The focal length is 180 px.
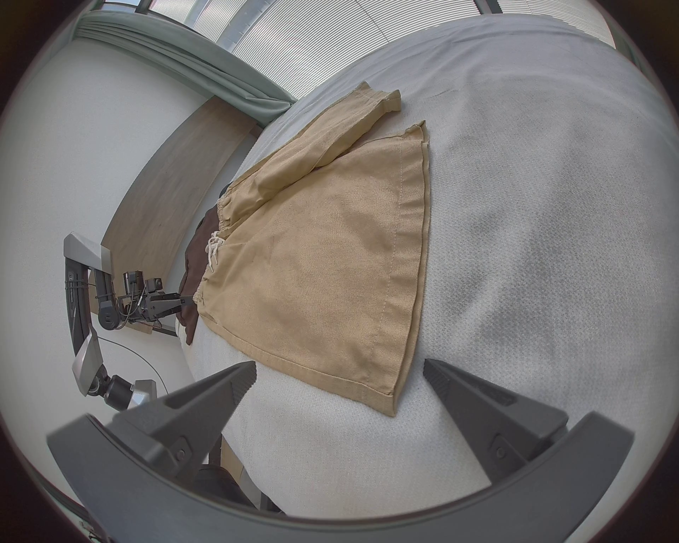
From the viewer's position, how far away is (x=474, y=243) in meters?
0.088

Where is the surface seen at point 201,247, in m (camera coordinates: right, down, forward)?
(-0.390, -0.069, 0.445)

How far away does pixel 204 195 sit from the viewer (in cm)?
83.8

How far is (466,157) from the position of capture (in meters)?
0.103

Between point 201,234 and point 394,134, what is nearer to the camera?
point 394,134

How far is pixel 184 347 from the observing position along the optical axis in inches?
17.67

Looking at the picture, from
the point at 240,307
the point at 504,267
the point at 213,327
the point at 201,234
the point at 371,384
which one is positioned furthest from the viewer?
the point at 201,234

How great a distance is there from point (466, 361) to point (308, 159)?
254mm

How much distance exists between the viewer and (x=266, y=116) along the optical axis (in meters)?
0.941

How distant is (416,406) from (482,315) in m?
0.056

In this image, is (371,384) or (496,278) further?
(371,384)

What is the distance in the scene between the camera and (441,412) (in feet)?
0.220

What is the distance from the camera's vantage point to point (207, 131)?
2.652ft

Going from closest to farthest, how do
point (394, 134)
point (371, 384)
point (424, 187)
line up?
point (371, 384) → point (424, 187) → point (394, 134)

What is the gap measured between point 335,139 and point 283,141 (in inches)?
14.81

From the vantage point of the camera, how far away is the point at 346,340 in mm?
117

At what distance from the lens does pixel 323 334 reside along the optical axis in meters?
0.131

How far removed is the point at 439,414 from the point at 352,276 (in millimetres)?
100

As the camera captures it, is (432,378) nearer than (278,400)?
Yes

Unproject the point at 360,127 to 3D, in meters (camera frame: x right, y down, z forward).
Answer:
(0.025, -0.164, 0.176)

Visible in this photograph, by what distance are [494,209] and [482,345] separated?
0.251 feet

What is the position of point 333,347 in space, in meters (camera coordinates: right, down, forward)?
(-0.003, 0.052, 0.121)
